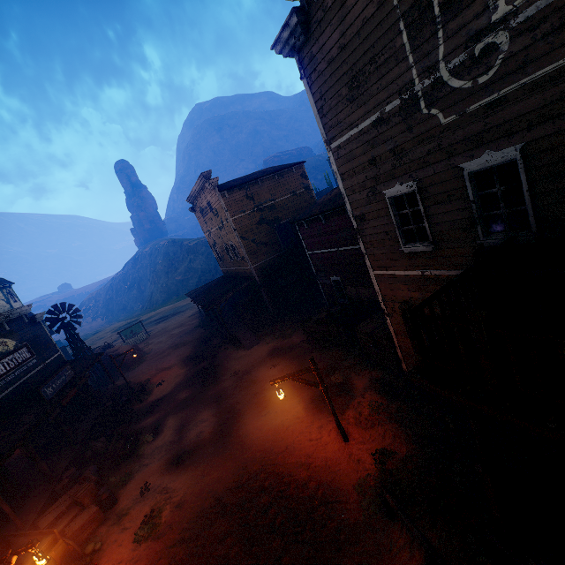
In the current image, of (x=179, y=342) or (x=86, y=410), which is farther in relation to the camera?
(x=179, y=342)

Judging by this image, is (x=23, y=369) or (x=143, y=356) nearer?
(x=23, y=369)

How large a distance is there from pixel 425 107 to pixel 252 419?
12768mm

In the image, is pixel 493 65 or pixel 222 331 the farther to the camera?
pixel 222 331

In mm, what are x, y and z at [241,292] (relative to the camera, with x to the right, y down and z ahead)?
(-4169, 1031, 28688)

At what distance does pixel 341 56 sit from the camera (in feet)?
21.7

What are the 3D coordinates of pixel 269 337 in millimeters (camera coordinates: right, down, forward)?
(-939, 4047, 20719)

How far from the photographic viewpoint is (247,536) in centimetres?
804

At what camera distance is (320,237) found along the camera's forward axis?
1595cm

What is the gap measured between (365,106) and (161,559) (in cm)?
1368

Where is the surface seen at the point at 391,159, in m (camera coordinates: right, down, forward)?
(2.60, -2.94, 6.73)

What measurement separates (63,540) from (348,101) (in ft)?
51.6

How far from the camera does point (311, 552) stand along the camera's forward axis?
23.1ft

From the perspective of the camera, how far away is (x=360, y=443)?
9391 mm

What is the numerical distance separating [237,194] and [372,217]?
1567 centimetres

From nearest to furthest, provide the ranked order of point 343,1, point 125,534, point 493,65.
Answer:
point 493,65
point 343,1
point 125,534

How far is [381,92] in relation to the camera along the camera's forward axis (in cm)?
621

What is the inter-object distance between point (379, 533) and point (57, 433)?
18263mm

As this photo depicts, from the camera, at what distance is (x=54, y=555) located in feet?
27.2

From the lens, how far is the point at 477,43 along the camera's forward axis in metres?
4.53

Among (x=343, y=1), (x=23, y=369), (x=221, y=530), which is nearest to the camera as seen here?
(x=343, y=1)

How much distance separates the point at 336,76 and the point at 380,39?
4.62ft

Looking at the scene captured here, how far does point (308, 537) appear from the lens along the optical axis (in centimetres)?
739
